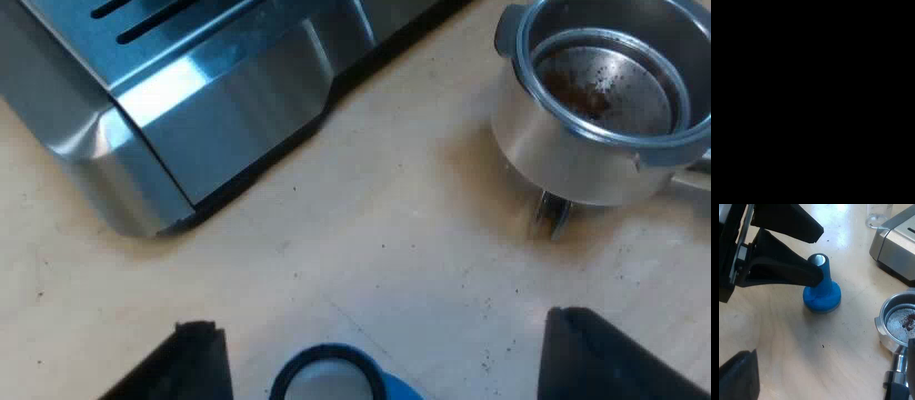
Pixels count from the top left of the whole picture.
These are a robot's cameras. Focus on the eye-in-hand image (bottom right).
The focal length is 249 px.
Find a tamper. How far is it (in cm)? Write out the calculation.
Position in the image: (821, 294)
Endpoints: (822, 253), (822, 312)
Span in the image = 312 - 253 = 59 px
Actual span ~ 7.5 cm
Distance = focal length * actual span / span in the image = 249 * 7.5 / 59 = 31.7 cm
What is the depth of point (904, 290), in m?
0.338
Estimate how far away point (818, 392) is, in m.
0.262
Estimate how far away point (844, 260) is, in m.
0.378
